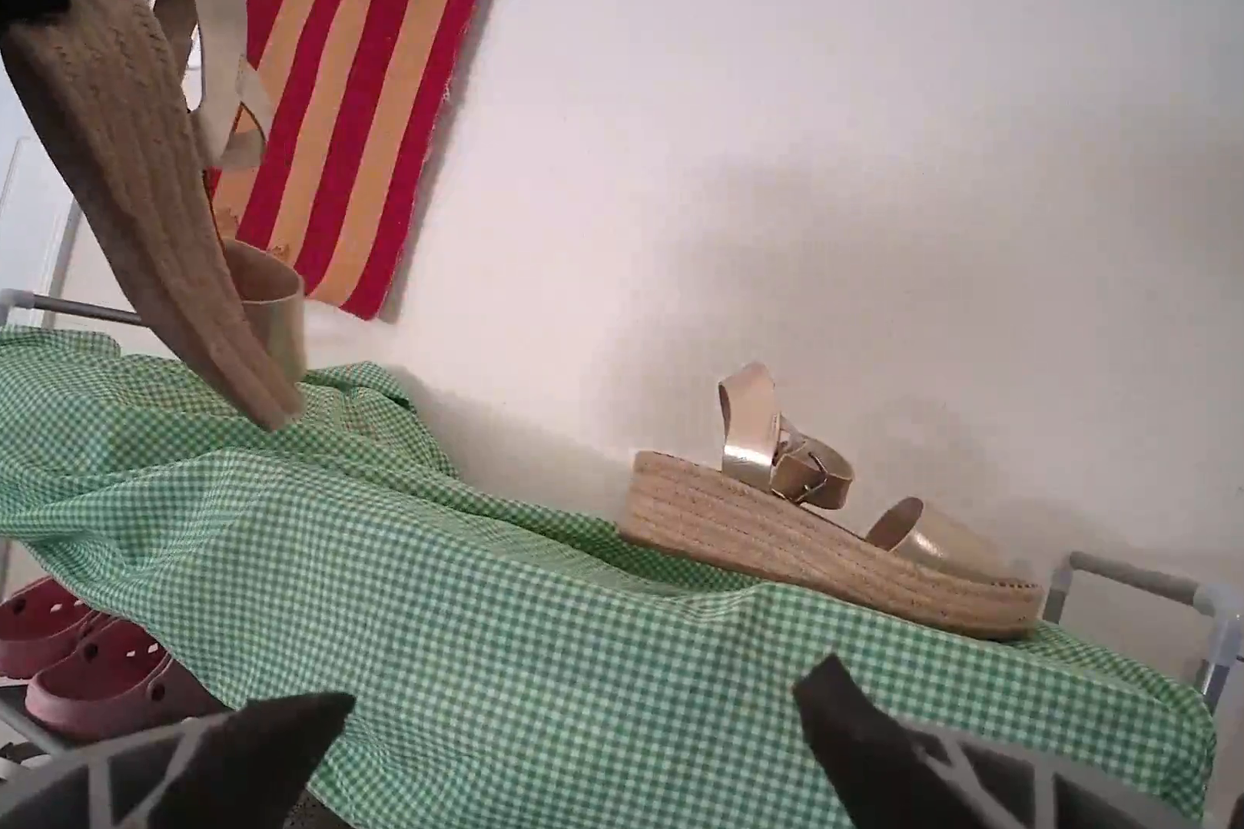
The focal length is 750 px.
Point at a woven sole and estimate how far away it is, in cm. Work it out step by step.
Location: (685, 509)
Edges: (628, 492), (1036, 616)
Apparent size = sqrt((1036 - 628)^2 + (616 - 492)^2) = 426 px
Real size: about 24.6 cm
Distance = focal length * real size / apparent size = 750 * 24.6 / 426 = 43.3 cm
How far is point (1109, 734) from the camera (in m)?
0.28
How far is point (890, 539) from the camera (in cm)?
42.4
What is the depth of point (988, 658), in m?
0.31
